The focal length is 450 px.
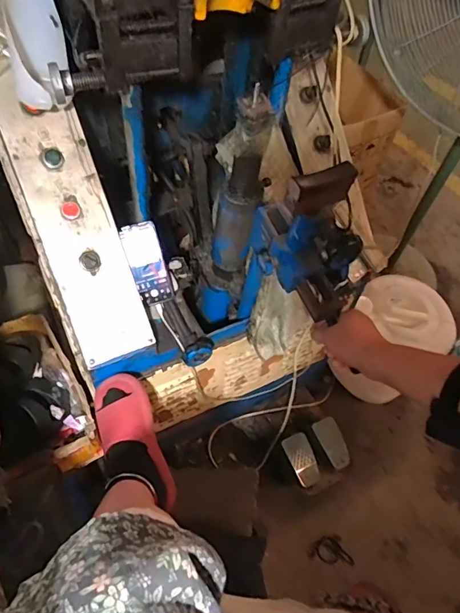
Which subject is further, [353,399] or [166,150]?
[353,399]

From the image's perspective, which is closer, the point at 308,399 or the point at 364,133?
the point at 364,133

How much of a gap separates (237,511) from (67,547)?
709mm

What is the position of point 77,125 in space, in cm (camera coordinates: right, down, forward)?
(-26.0, -30.9, 76.8)

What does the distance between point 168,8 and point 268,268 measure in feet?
1.153

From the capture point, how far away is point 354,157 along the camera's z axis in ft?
4.088

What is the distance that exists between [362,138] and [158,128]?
22.13 inches

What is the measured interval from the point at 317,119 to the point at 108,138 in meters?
0.431

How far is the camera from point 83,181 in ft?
2.560

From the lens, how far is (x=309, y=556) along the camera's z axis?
1253 millimetres

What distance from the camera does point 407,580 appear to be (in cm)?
121.5

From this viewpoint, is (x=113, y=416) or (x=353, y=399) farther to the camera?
(x=353, y=399)

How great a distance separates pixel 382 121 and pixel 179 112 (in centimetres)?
55.5

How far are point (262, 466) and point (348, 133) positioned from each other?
98.1 centimetres

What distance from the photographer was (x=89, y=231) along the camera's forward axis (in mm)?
783

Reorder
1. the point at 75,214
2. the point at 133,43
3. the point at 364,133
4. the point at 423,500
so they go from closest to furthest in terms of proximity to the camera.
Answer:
the point at 133,43 → the point at 75,214 → the point at 364,133 → the point at 423,500

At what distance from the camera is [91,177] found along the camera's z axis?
784 mm

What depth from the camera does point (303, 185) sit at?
0.512m

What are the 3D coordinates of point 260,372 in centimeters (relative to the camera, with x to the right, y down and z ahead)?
(7.6, 16.3, 111.6)

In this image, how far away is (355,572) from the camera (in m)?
1.222

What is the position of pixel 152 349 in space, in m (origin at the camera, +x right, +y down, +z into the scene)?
(-0.144, 0.080, 0.837)

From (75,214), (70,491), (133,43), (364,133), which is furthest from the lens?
(364,133)

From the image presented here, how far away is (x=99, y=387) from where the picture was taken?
81.7 centimetres
